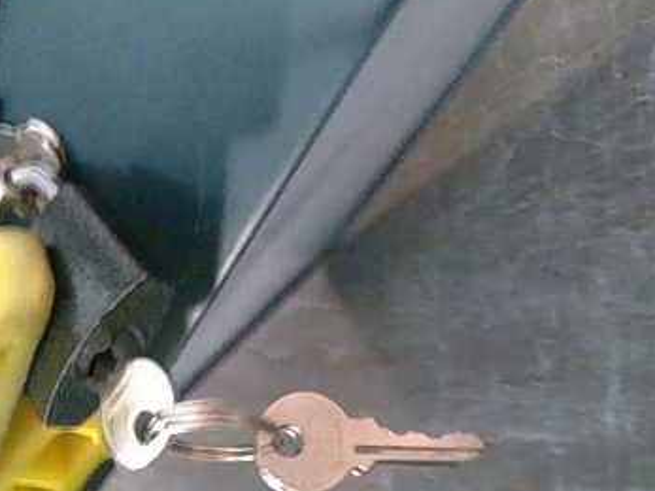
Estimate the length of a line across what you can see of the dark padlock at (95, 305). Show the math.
Physical size ≈ 1.8 cm
Endpoints: (53, 304), (166, 309)
Size in pixels = √((166 − 53)² + (309 − 304)²) = 113 px
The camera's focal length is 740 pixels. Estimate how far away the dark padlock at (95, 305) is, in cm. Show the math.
Distance from the camera = focal length × physical size / size in pixels = 740 × 1.8 / 113 = 11.8 cm
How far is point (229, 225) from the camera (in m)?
0.126
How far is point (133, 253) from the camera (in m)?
0.119
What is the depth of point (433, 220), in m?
0.242
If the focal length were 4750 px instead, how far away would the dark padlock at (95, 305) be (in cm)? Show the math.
Distance from the camera = focal length × physical size / size in pixels = 4750 × 1.8 / 113 = 75.7 cm
